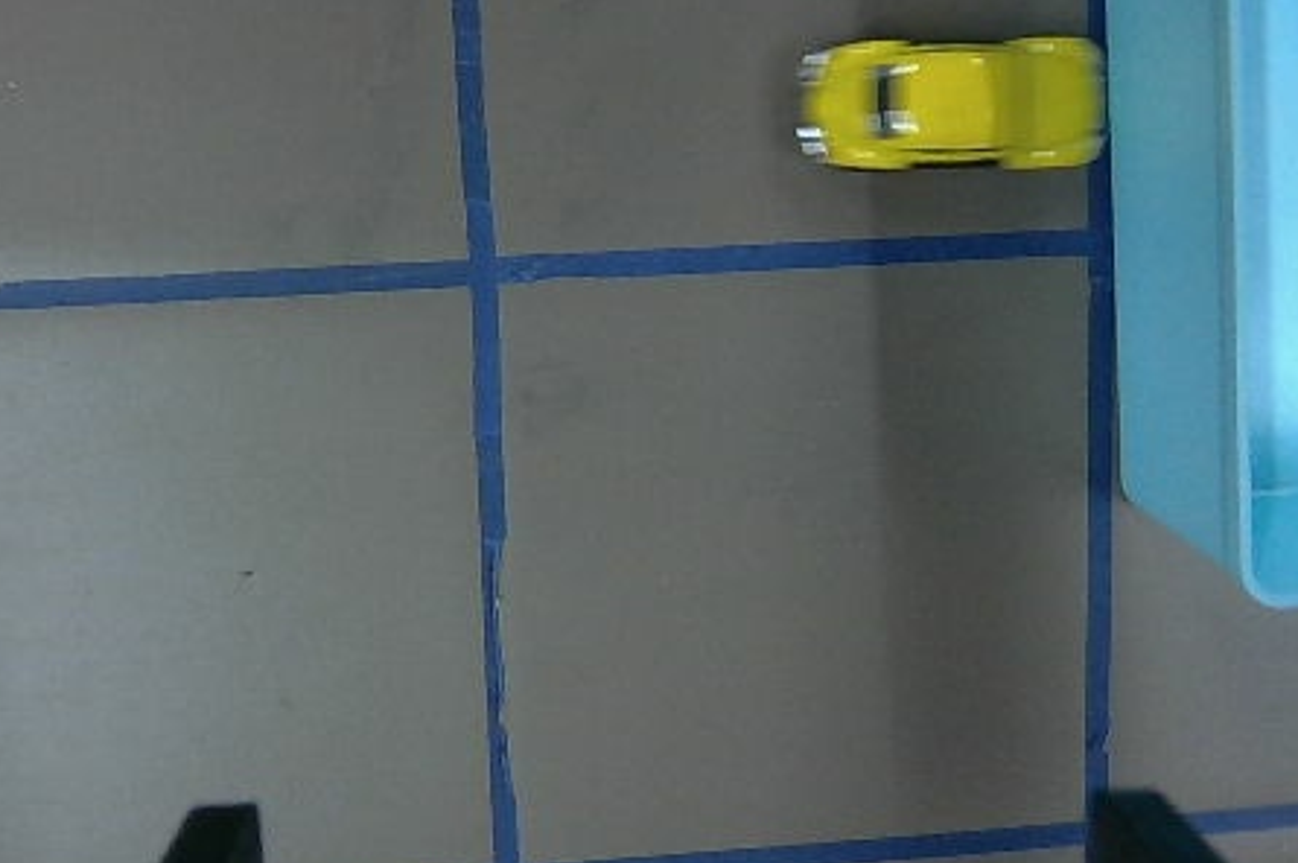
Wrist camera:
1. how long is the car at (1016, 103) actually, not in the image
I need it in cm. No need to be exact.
11
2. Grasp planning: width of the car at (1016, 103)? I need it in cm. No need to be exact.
4
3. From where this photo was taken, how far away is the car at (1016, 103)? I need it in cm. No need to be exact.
49
